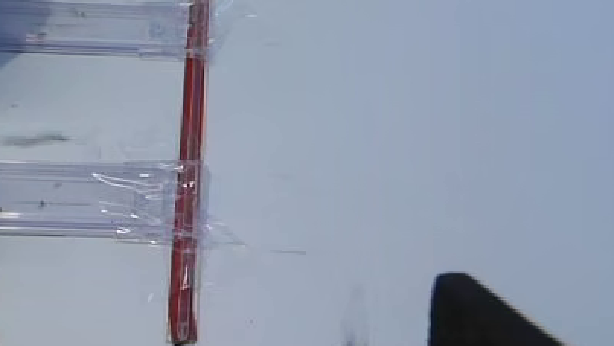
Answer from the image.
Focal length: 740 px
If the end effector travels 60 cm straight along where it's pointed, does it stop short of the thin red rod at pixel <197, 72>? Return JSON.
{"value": false}
